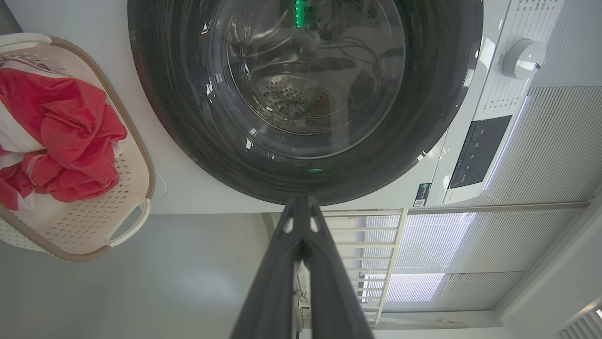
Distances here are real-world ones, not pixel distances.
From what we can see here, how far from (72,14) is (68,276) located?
19.12 inches

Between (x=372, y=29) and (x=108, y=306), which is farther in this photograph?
(x=108, y=306)

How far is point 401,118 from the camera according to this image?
1.240 feet

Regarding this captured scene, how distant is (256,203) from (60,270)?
402 mm

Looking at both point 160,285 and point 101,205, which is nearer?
point 101,205

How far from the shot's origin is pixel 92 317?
0.49 metres

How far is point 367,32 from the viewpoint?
13.14 inches

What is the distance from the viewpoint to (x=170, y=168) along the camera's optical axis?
1.539ft

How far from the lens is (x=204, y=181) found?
1.558 ft

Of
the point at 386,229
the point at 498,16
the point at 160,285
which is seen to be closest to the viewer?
the point at 498,16

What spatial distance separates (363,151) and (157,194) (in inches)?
17.92

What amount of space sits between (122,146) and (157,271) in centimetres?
46.4

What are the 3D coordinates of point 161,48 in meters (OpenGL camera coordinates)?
(-0.211, 0.200, -0.334)

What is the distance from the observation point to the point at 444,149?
435 mm

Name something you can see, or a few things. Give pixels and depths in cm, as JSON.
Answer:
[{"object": "dark control panel", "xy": [479, 150], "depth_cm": 44.2}, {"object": "white railing", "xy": [376, 245], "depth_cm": 201.6}, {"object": "round white dial", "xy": [522, 59], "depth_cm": 32.5}]

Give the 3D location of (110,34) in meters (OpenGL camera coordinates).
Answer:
(-0.315, 0.241, -0.356)

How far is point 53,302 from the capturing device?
404mm

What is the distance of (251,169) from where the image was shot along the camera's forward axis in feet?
1.52
